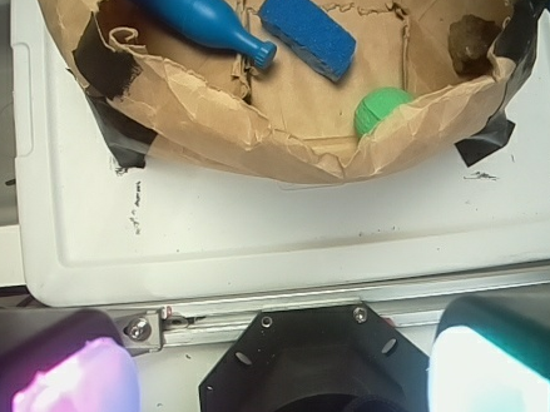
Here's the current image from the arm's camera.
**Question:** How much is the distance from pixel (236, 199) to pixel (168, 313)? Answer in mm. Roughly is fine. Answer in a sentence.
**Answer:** It's about 88mm.

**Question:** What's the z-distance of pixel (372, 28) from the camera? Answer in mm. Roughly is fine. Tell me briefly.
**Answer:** Close to 272mm.

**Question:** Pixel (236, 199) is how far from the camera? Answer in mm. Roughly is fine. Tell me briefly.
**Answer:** Close to 274mm.

